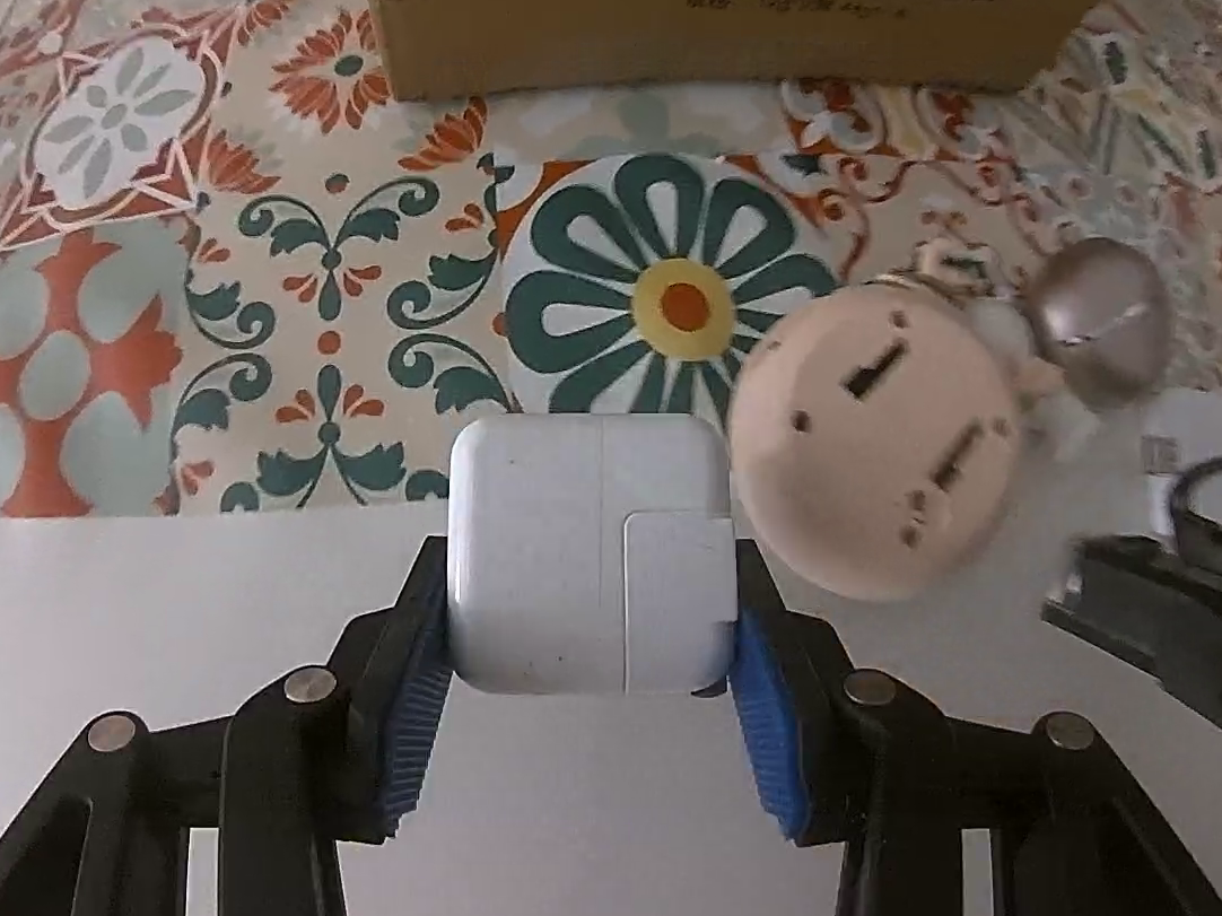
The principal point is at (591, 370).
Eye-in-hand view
How is the white power adapter positioned relative to the camera? Give its x, y, z in cm, where the axes are x right, y down, z forward. -> [0.0, 2.3, 10.6]
